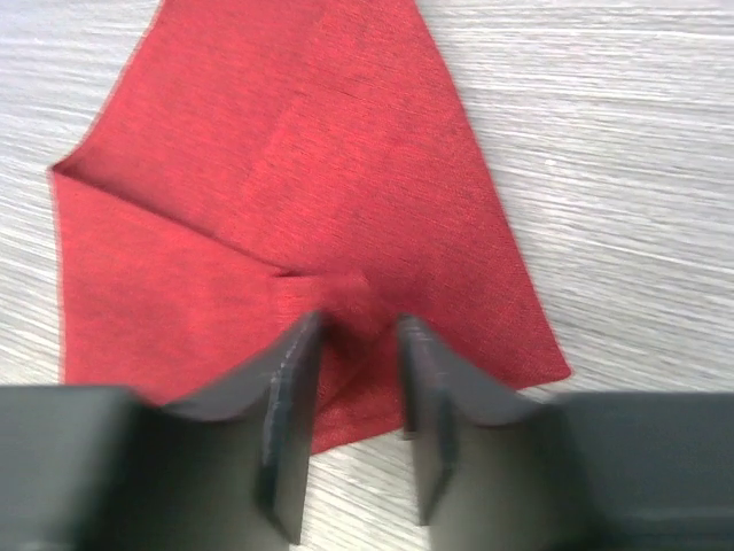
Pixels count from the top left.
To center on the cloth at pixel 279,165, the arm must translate left.
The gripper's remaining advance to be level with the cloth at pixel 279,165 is 109 mm.
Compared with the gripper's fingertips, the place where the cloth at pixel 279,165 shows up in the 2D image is higher.
